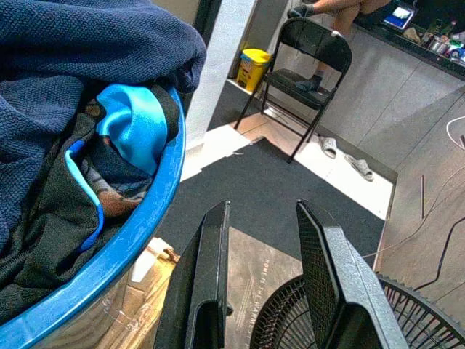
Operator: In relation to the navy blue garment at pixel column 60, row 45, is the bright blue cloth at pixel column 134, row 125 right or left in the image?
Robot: Right
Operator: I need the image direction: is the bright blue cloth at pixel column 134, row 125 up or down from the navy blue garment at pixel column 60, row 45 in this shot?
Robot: Down
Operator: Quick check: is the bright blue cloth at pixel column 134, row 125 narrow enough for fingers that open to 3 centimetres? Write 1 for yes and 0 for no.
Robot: 0
